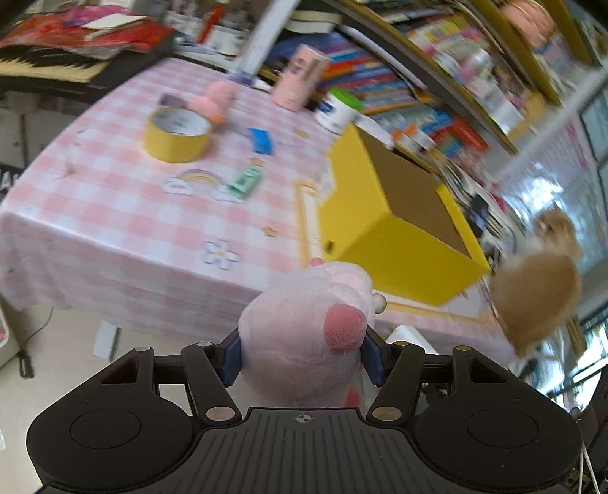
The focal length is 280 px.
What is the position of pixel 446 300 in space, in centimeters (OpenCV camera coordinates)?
(23.6, 6.3, 43.1)

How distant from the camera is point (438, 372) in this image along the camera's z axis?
0.087 m

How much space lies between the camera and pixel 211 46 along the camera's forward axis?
641 mm

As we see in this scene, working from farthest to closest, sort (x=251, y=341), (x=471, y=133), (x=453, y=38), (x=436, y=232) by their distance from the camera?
(x=471, y=133)
(x=453, y=38)
(x=436, y=232)
(x=251, y=341)

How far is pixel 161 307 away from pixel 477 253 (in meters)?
0.457

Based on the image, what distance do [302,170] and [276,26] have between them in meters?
0.413

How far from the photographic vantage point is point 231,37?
2.057 feet

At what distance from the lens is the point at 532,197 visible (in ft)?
4.316

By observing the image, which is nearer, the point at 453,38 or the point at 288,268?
the point at 288,268

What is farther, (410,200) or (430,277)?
(410,200)

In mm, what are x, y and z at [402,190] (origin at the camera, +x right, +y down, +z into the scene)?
(185, -137, 509)

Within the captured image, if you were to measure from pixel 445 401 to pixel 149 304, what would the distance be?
11.71 inches

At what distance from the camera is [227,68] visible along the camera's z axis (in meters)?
0.628

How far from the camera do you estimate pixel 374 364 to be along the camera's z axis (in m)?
0.105

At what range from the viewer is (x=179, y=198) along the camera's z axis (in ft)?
0.978

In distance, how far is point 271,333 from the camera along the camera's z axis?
11.5 cm

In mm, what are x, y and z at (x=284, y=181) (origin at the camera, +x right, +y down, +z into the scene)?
(-33, -125, 424)

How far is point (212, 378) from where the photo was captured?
77mm

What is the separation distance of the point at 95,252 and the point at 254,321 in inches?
8.19

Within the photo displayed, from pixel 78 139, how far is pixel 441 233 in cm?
60.5

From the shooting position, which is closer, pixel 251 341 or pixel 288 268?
pixel 251 341

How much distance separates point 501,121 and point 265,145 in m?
0.814

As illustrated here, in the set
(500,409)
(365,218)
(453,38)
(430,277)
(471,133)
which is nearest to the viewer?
(500,409)
